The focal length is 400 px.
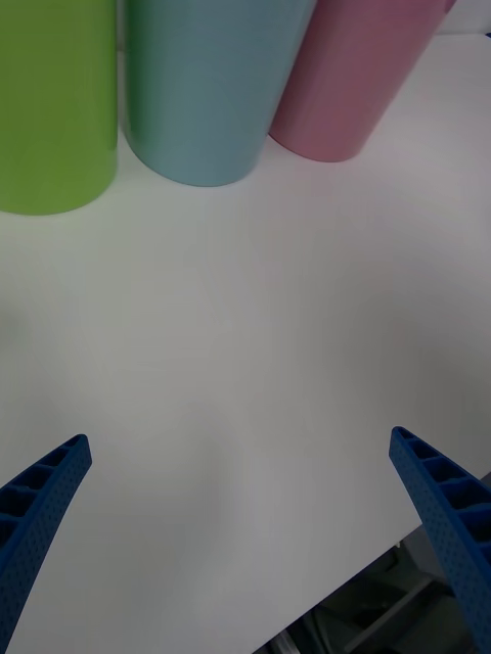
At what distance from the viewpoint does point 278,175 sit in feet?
1.529

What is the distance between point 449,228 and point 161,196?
34.1cm

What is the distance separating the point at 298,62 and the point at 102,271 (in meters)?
0.287

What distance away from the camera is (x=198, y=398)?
30.6 cm

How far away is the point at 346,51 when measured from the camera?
37.1 cm

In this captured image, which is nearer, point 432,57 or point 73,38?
point 73,38

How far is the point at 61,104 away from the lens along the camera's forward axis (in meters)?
0.281

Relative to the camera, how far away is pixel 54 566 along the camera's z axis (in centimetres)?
23.5

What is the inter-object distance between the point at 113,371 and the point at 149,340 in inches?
1.49

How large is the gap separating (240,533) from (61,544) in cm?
11.1

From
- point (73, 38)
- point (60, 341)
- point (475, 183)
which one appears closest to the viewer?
point (73, 38)

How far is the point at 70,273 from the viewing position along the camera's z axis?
342mm

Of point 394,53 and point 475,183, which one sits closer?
point 394,53

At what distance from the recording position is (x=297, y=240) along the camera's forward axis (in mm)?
416

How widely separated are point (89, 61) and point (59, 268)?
0.157m

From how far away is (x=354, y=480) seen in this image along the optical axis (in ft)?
0.989

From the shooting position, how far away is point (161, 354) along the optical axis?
0.319 metres

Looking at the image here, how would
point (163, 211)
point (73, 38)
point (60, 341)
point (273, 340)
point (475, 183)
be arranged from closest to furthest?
point (73, 38), point (60, 341), point (273, 340), point (163, 211), point (475, 183)

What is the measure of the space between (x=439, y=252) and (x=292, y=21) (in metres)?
0.282

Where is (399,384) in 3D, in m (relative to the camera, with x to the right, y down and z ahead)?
(0.137, 0.049, 0.352)

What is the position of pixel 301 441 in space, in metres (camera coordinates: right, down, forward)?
(0.044, 0.086, 0.307)

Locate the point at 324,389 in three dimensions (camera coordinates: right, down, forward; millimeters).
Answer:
(67, 50, 334)

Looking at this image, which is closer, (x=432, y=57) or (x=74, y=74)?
(x=74, y=74)
